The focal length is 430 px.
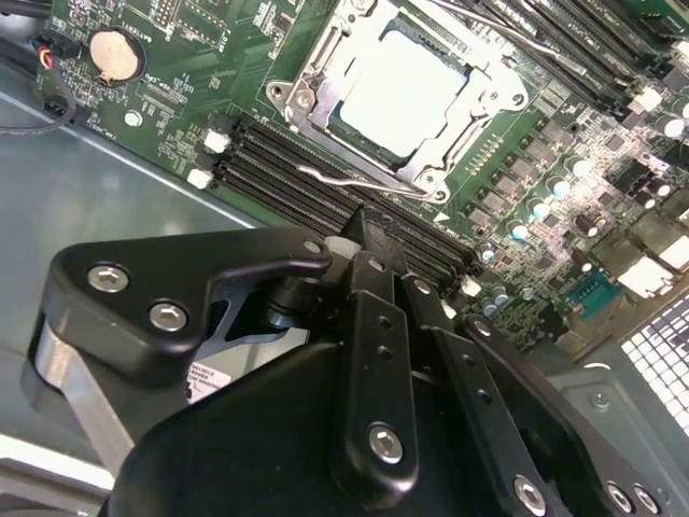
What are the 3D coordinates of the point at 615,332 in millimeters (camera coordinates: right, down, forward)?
(146, 41, 226)

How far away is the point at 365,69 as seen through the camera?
0.597ft

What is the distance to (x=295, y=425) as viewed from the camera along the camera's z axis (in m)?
0.069

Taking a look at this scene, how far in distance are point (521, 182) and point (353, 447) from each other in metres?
0.187

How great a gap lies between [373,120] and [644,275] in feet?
0.503

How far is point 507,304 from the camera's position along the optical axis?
25.6cm

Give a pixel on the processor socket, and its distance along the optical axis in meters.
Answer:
[405, 97], 0.187 meters

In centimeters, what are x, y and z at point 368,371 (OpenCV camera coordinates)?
(0.5, 2.1, 7.8)

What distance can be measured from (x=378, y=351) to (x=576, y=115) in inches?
6.81

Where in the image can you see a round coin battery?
(113, 55)

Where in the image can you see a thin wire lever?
(340, 182)

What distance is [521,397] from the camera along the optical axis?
10.3 cm

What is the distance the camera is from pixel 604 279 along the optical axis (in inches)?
9.44

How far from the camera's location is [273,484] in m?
0.059

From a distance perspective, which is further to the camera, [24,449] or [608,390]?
[608,390]

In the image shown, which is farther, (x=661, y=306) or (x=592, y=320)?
(x=592, y=320)

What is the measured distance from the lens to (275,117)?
200 mm

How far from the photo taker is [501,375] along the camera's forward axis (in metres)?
0.108

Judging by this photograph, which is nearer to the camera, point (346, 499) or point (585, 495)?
point (346, 499)

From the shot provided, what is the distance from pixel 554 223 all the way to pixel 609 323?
64 mm
